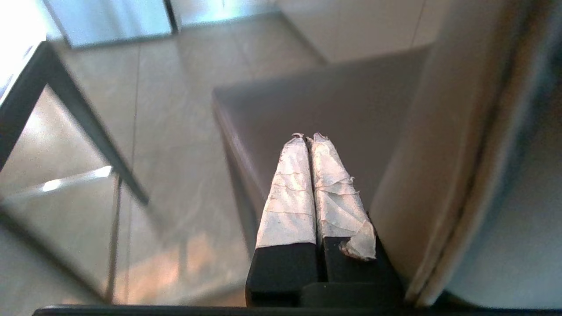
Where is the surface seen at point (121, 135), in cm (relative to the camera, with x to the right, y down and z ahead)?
(-69.3, -11.8, 121.7)

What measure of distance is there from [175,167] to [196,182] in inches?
4.77

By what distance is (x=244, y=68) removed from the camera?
1.603 m

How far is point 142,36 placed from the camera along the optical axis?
180.5cm

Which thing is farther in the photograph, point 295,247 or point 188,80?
point 188,80

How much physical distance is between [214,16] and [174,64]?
1.846 feet

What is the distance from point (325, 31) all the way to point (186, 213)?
1074mm

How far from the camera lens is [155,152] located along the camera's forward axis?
1143mm

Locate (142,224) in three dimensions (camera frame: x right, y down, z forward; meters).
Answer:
(-0.452, 0.200, 0.913)

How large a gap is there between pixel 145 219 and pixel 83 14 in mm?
1458

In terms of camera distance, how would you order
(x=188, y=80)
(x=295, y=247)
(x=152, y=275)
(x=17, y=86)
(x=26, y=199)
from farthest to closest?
(x=188, y=80)
(x=26, y=199)
(x=152, y=275)
(x=17, y=86)
(x=295, y=247)

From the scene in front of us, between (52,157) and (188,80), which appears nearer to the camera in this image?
(52,157)

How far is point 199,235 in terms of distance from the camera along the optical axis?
88.4 cm

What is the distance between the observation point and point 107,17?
5.512ft

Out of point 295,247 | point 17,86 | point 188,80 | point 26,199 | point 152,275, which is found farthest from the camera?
point 188,80

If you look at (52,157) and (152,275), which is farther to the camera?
(52,157)

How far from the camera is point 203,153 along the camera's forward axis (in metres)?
1.132

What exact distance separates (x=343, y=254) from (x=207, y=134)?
1196 millimetres

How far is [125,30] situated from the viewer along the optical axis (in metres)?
1.756

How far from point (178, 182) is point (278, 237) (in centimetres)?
101.8

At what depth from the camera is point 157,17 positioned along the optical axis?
175.7cm

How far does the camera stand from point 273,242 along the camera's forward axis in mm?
83

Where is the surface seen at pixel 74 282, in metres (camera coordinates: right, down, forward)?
(-0.337, 0.194, 0.455)
